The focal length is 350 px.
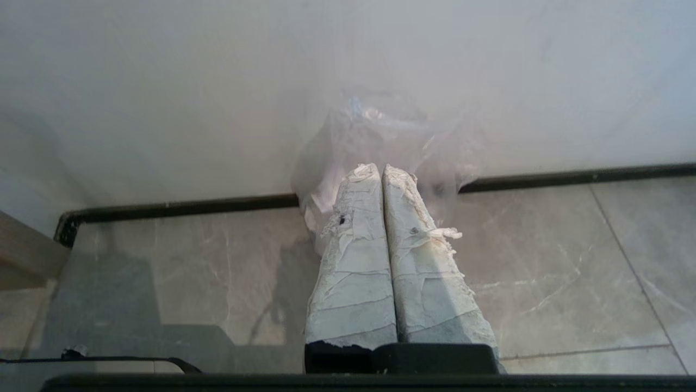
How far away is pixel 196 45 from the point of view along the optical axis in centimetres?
47.7

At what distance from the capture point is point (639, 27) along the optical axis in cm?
51.1

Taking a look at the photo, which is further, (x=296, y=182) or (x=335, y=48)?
(x=296, y=182)

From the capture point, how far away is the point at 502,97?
1.987 ft

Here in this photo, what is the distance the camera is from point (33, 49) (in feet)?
1.52

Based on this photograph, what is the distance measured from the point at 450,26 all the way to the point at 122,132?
0.55 metres

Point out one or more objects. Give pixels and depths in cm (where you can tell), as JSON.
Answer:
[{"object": "thin dark cable", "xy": [109, 359]}, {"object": "trash bag", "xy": [380, 131], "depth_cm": 43.1}]

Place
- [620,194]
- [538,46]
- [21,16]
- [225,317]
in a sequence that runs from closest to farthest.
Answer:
[21,16]
[538,46]
[225,317]
[620,194]

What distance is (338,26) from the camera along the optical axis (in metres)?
0.47

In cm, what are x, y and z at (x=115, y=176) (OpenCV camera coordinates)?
(-46.2, -4.3, 70.0)

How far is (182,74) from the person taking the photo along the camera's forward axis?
1.684 ft

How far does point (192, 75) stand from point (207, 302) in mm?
443

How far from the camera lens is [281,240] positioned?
78.7 cm

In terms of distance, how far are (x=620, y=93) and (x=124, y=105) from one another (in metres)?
0.84

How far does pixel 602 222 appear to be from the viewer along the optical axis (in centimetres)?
81.4

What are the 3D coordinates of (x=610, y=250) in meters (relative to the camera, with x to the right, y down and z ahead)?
(0.583, 0.115, 0.774)

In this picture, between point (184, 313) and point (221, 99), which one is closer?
point (221, 99)

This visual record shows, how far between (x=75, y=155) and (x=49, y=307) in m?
0.33
